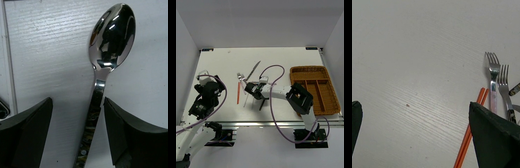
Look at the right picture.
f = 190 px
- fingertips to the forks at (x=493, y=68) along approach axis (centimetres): 21.5
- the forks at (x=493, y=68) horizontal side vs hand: right
